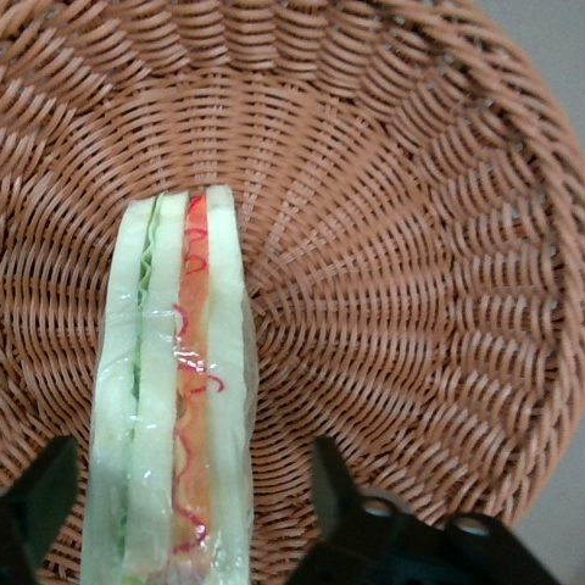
How far do the fingertips need to slide left or right to match up with the basket located at [413, 243] in m?
Right by 0.095 metres

Find the distance between the basket located at [413, 243] and the camera. Use m.
0.214 metres

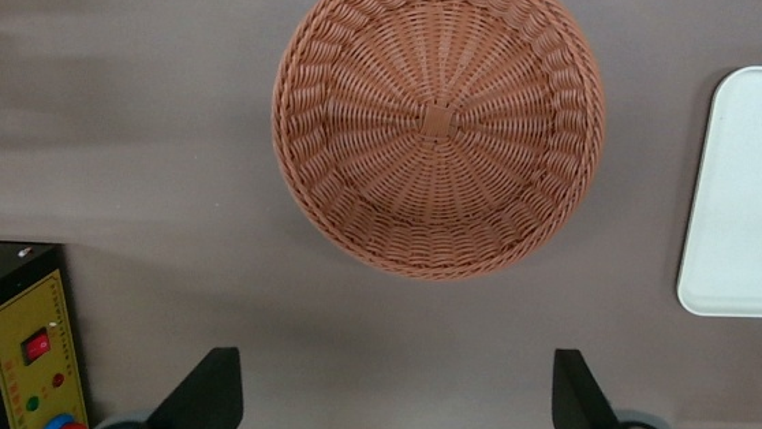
How far do the fingertips need to slide left or right to match up with the basket located at [437, 112] in m?
Right by 0.011 metres

Find the distance between the basket located at [437, 112] and the camera. Use m.
0.502 metres

